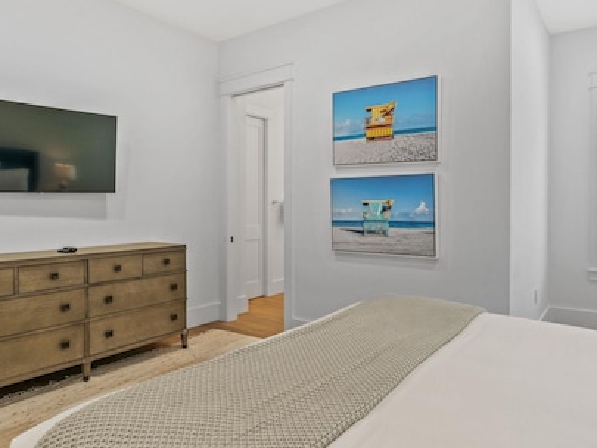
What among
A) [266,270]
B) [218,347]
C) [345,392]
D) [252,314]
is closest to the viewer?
[345,392]

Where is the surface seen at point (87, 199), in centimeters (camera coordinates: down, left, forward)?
(-20, 165, 337)

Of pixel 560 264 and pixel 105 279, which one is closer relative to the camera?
pixel 105 279

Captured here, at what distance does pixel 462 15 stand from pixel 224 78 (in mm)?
2353

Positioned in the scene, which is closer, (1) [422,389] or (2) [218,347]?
(1) [422,389]

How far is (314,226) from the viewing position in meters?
3.62

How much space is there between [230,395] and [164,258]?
2.47 meters

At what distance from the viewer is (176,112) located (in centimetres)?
395

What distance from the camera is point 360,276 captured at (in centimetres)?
335

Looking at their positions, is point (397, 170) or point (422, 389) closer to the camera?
point (422, 389)

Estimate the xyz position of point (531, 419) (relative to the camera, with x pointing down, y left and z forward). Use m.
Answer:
(0.46, -0.55, 0.98)

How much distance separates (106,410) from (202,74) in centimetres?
374

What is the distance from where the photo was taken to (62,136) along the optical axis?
312cm

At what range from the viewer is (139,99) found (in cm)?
367

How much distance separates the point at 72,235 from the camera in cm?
329

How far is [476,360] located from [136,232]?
10.1 feet

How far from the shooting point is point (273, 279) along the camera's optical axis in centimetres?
557

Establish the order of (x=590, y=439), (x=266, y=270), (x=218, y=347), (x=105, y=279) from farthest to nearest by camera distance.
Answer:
(x=266, y=270)
(x=218, y=347)
(x=105, y=279)
(x=590, y=439)

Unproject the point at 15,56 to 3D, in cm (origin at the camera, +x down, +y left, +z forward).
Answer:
(-116, 195, 293)

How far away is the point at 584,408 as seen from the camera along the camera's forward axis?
1.03 m

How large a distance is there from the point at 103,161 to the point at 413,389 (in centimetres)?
304

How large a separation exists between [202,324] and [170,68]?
2.46m

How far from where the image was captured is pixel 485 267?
2.75 metres
